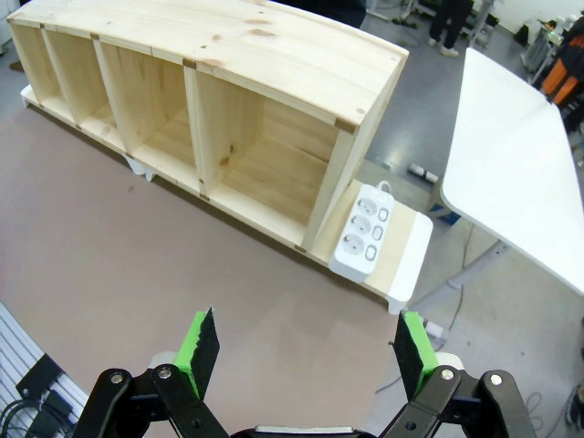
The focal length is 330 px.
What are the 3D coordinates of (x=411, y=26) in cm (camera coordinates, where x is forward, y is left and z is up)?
(343.4, -151.0, 251.2)

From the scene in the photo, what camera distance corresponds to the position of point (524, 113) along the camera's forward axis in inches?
43.80

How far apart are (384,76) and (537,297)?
7.059ft

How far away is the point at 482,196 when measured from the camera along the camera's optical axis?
2.588ft

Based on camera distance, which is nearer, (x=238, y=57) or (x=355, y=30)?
(x=238, y=57)

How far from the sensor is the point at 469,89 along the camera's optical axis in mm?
1096

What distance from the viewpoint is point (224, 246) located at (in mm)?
591

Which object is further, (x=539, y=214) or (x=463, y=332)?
(x=463, y=332)

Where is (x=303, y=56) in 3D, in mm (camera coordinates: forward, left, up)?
(351, -13, 199)

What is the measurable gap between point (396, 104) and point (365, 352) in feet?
7.815

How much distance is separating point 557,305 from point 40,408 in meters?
2.677

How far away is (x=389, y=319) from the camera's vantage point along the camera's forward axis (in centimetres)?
56.4

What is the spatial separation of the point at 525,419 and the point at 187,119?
70.8cm

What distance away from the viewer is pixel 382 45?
1.288 feet

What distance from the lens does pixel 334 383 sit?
49.4cm

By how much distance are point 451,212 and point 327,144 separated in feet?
5.133

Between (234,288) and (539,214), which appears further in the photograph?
(539,214)

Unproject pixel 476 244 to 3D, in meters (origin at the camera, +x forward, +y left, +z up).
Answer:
(1.878, -1.178, -0.113)

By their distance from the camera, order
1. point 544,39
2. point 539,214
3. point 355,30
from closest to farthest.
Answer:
point 355,30 → point 539,214 → point 544,39

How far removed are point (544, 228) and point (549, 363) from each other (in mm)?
1418

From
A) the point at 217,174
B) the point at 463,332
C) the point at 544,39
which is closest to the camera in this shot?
the point at 217,174

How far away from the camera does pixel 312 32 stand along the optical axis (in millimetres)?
384

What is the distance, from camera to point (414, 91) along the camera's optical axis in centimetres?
260.4
